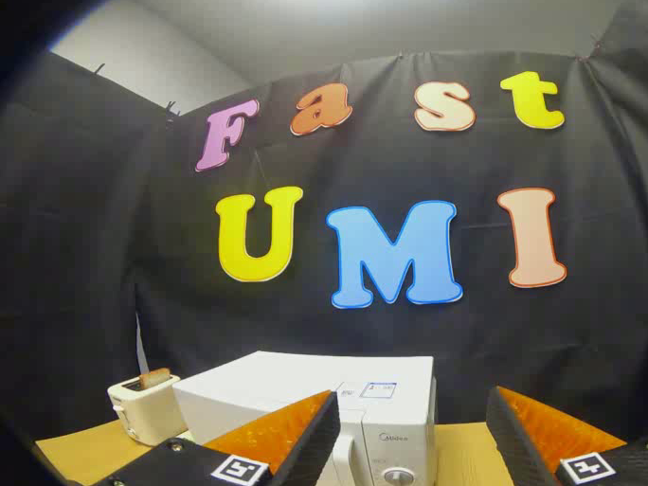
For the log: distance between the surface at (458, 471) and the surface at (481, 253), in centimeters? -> 55.9 centimeters
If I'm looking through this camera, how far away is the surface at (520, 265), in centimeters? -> 61.1 centimeters
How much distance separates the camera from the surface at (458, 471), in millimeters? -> 376 millimeters
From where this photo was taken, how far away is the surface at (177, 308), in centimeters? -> 100.8 centimeters
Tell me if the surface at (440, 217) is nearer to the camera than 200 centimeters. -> yes
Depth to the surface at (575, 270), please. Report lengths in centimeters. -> 53.9 centimeters
